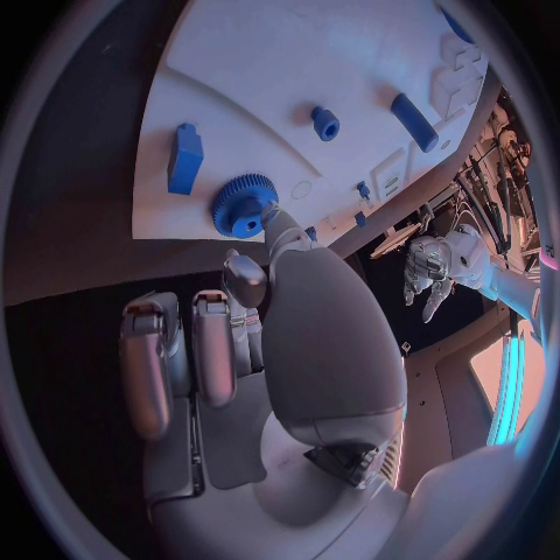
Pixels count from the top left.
What distance separates the spot at pixel column 245, row 161 from the camera in centimeters? Return JSON.
Answer:
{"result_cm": 9.9}
Give me the range from the camera to the spot at pixel column 230, row 176. Report lengths in centimeters. Return JSON.
Answer:
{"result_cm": 10.5}
Measure how far the spot at pixel column 198, row 139 and the spot at pixel column 230, row 196 are from each other. Report lengths in centimeters. Return JSON.
Answer:
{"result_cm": 4.9}
Say whether the spot at pixel column 198, row 139 is located less than 10 cm from the camera that shot this. Return JSON.
Answer:
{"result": true}
